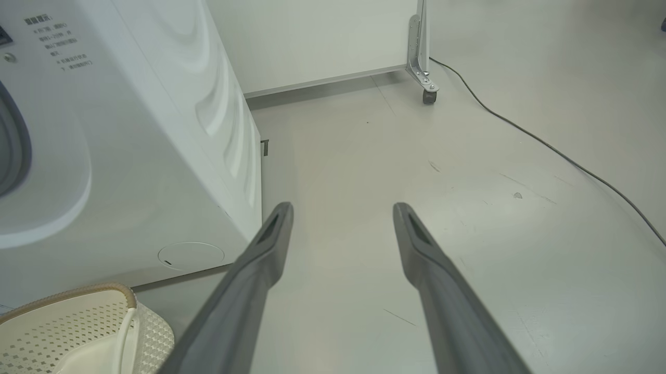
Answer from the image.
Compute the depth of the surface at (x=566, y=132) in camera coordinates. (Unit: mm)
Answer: 673
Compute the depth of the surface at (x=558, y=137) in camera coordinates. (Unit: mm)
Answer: 664
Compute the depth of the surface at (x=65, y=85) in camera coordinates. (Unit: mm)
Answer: 210
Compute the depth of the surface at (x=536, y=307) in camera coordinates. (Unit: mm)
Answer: 411
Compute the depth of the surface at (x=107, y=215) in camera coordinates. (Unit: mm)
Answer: 327
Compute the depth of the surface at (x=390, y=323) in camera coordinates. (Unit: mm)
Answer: 419
